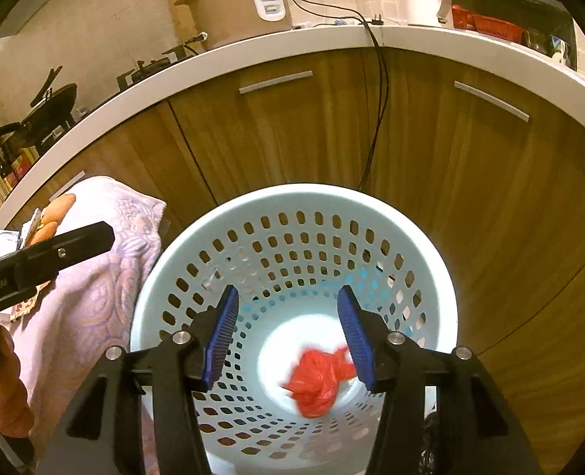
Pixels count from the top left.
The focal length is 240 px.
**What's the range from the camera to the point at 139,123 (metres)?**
About 0.339 metres

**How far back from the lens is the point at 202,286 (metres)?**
About 0.259 metres

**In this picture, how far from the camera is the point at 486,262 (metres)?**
About 0.344 metres

